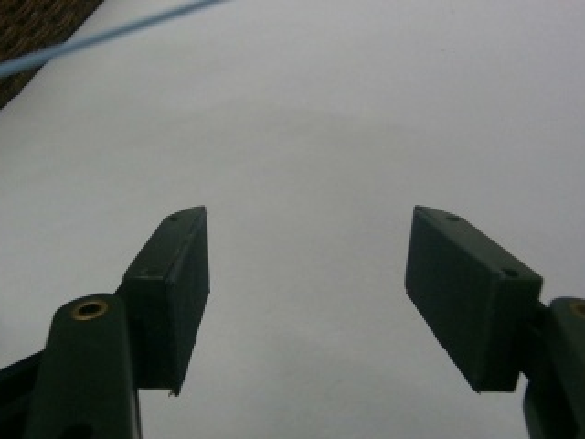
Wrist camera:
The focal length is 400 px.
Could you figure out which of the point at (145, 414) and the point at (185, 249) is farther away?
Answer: the point at (145, 414)
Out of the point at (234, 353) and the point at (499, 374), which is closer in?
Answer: the point at (499, 374)
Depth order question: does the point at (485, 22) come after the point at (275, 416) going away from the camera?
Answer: yep
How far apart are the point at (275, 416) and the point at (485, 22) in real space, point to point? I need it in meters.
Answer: 0.273 meters
